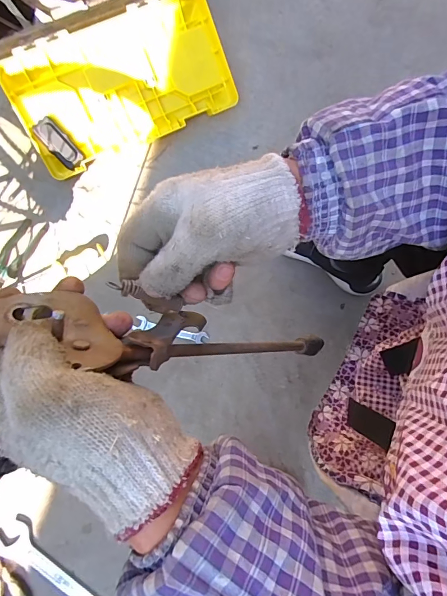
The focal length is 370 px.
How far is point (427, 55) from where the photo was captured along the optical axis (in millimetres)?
913

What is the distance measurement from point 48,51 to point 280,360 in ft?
2.517

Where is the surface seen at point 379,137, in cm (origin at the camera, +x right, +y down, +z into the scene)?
(9.9, -10.3, 23.4)

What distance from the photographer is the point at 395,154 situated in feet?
0.786

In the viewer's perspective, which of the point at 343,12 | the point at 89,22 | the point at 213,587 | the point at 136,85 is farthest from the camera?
the point at 343,12

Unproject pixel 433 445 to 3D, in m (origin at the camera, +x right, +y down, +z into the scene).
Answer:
(0.112, 0.079, 0.195)

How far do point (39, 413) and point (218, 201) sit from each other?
156 mm

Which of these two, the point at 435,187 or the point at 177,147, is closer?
the point at 435,187

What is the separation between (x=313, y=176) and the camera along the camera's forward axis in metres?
0.245

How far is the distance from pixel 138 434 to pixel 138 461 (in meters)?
0.012

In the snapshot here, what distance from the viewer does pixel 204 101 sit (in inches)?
32.48

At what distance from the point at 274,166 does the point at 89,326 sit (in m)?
0.162

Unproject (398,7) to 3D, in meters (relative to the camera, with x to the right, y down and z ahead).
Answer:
(0.445, -0.737, 0.929)

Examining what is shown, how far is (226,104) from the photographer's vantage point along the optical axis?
0.820 metres

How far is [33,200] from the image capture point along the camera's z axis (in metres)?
0.795

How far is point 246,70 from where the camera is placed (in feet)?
2.861

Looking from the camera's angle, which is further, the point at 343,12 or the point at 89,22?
the point at 343,12

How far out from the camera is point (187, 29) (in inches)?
30.73

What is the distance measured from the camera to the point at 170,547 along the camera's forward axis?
0.565ft

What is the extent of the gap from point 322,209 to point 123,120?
2.285 feet

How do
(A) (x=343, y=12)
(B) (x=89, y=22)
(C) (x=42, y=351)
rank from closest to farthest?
(C) (x=42, y=351), (B) (x=89, y=22), (A) (x=343, y=12)

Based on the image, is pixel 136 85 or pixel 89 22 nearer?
pixel 89 22

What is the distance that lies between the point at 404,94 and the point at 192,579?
29.9cm
